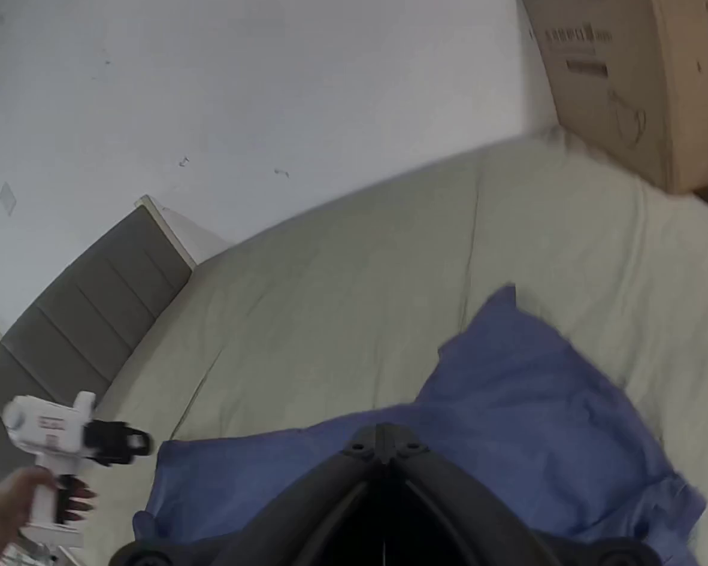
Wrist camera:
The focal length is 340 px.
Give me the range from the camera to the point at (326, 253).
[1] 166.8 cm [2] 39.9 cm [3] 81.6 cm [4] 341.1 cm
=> [3] 81.6 cm
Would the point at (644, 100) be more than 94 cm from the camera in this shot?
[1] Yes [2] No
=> [2] No
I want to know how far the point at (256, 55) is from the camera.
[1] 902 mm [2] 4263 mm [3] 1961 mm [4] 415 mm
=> [1] 902 mm
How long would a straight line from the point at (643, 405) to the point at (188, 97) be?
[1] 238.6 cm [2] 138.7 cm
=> [2] 138.7 cm
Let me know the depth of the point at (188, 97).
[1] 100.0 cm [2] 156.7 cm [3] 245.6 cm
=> [1] 100.0 cm
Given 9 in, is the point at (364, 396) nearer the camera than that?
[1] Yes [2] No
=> [2] No
